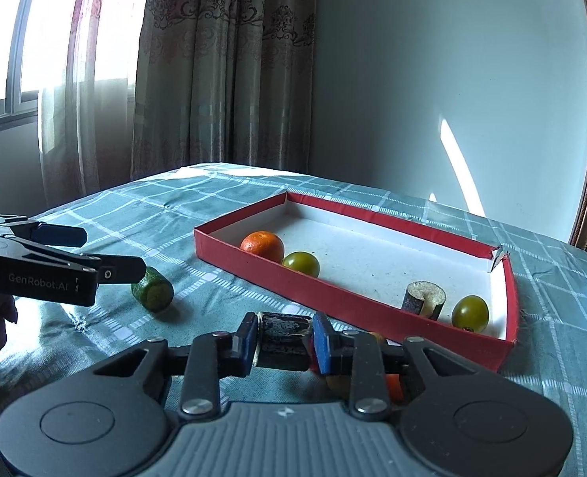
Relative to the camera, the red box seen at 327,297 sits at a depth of 9.1 inches.
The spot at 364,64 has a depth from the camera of 43.1 inches.
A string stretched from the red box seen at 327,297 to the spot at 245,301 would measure 2.9 inches.
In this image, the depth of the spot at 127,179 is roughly 33.7 inches.
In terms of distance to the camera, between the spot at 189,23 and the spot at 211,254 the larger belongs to the spot at 189,23.
